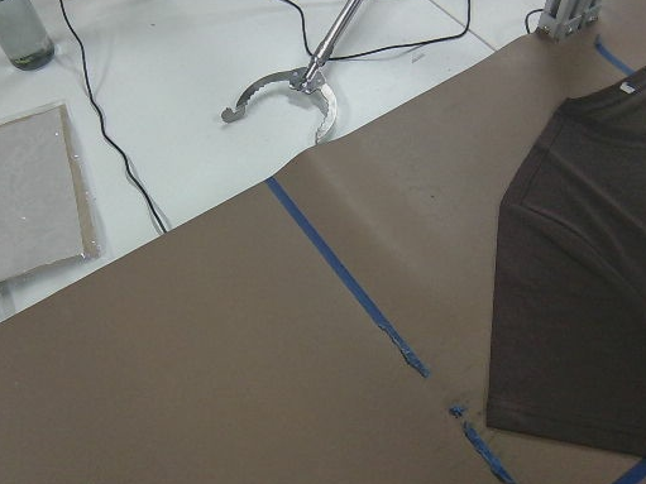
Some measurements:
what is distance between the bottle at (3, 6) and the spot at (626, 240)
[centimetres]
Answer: 81.4 centimetres or so.
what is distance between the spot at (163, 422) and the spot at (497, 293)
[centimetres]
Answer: 30.6 centimetres or so.
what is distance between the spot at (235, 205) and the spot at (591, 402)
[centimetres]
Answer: 36.1 centimetres or so.
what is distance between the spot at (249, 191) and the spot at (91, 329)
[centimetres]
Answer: 20.2 centimetres or so.
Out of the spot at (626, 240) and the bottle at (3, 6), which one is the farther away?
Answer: Looks like the bottle at (3, 6).
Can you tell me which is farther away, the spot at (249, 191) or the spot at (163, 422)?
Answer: The more distant is the spot at (249, 191).
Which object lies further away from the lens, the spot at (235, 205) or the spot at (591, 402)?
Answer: The spot at (235, 205), I'd say.
